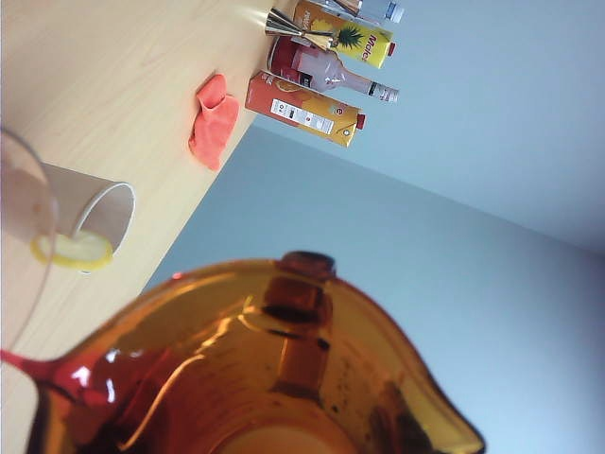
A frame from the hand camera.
<question>Estimate the distance between the camera and the spot at pixel <301, 221>. Tell me briefly.</question>
<answer>2.20 metres, roughly.</answer>
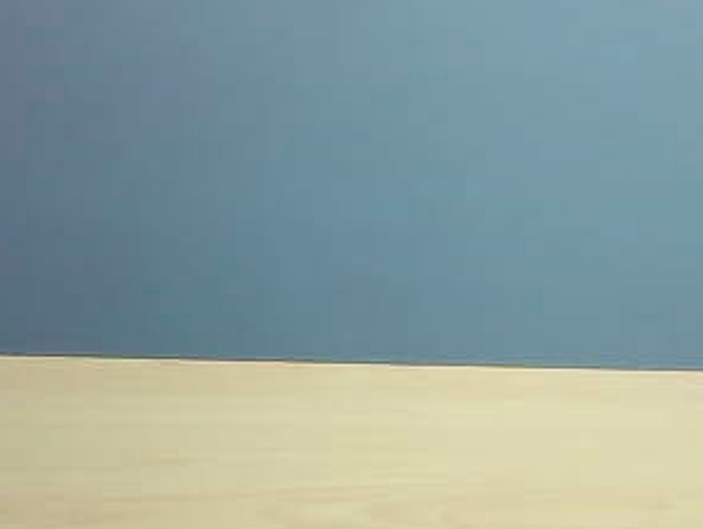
<question>Estimate the distance between the camera and the spot at pixel <603, 37>. Tell me briefly.</question>
<answer>1.93 metres, roughly.</answer>
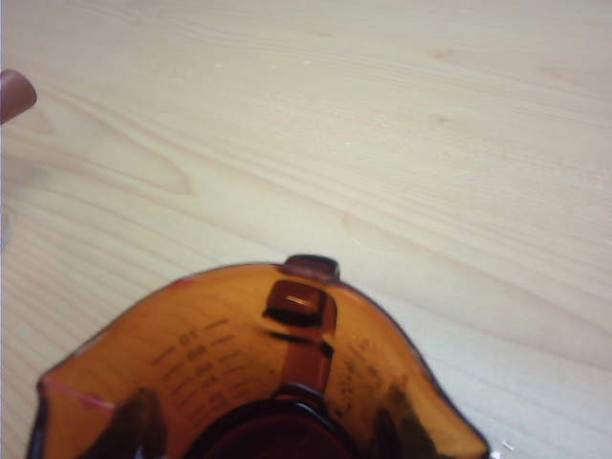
<question>Estimate the distance between the camera and the spot at pixel <128, 223>. Tell me briefly.</question>
<answer>0.19 metres, roughly.</answer>
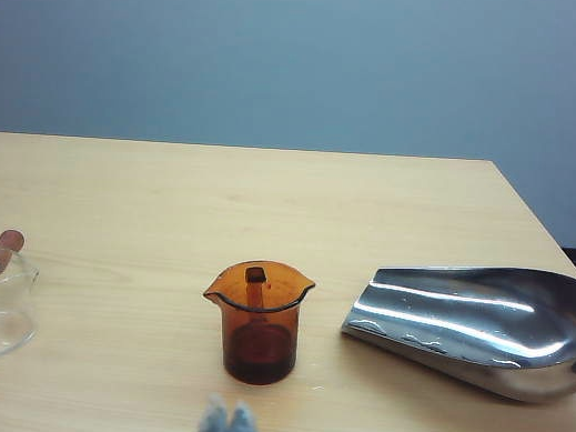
<question>Estimate the distance between the camera and the spot at pixel <199, 301>. Tell me briefly.</question>
<answer>0.40 metres, roughly.</answer>
